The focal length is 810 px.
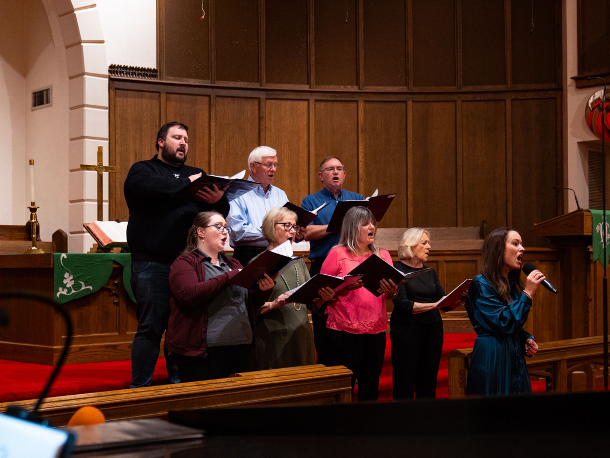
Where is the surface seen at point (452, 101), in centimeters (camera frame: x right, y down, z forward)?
(161, -139, 884)

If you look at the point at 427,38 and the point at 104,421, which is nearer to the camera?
the point at 104,421

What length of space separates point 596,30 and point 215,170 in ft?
13.5

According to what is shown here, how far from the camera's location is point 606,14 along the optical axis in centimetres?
812

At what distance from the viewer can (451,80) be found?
8.87m

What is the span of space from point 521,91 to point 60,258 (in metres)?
5.40

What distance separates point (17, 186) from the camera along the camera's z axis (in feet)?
29.2

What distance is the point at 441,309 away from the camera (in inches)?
171

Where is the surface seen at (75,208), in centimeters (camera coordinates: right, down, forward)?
(-215, -19, 773)

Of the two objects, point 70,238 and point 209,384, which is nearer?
point 209,384

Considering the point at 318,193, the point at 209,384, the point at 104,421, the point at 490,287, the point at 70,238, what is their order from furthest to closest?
the point at 70,238, the point at 318,193, the point at 490,287, the point at 209,384, the point at 104,421

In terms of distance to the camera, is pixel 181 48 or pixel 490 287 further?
pixel 181 48

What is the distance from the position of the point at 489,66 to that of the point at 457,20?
0.61 meters

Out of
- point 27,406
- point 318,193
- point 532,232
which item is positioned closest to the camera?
point 27,406

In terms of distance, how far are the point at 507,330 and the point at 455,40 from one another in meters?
5.92

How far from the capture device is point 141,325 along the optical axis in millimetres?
3914

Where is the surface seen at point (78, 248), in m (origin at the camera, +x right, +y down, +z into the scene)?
(-2.09, 0.18, 7.59)

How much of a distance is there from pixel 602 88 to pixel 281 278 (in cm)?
521

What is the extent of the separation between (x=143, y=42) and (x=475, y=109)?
3.55 meters

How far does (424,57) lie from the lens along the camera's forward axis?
29.3 ft

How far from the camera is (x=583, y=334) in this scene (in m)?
6.11

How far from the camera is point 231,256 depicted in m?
4.94

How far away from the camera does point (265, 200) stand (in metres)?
4.44
